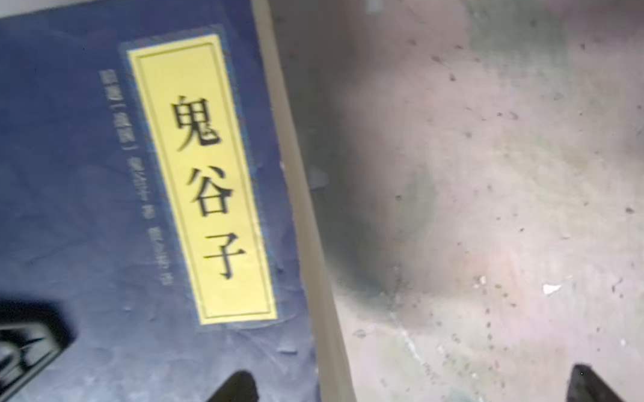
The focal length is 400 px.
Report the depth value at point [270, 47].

123 mm

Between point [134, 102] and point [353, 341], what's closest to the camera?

Point [134, 102]

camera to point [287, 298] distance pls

140 mm

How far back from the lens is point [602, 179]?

130 mm

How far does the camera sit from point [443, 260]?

189 mm

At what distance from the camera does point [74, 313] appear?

173 mm

